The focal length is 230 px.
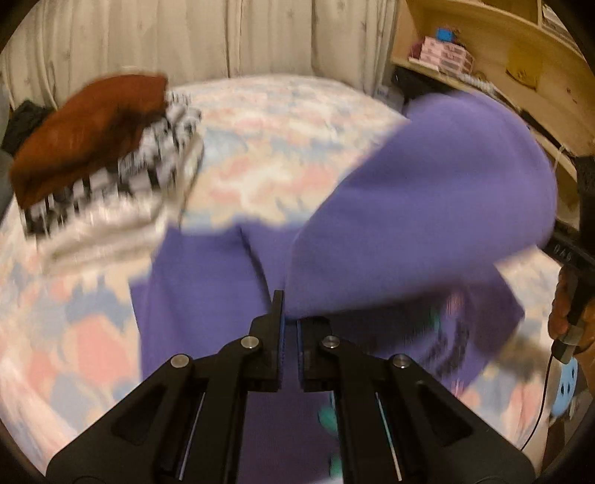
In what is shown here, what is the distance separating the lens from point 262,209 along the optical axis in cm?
37.9

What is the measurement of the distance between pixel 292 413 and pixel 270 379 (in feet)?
0.538

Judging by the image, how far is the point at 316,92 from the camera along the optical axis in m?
0.892

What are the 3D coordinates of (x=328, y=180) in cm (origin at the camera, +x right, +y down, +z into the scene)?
(7.2, -11.6, 45.8)

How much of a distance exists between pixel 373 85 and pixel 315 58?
1.459ft

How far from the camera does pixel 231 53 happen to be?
949mm

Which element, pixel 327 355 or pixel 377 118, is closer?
pixel 327 355

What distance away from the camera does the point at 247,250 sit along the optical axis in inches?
11.50

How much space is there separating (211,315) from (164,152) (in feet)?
0.766

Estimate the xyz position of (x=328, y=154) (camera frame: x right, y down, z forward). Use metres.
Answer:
(0.085, -0.202, 0.526)

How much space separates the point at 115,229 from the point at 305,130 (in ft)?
1.764

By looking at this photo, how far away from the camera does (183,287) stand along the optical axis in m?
0.240

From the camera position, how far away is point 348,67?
1128 millimetres

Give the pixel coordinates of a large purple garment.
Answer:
(427, 208)

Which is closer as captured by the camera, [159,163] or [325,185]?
[159,163]

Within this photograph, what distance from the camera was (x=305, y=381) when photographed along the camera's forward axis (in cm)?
6.6

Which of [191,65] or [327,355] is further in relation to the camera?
[191,65]

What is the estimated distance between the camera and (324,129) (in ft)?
2.030
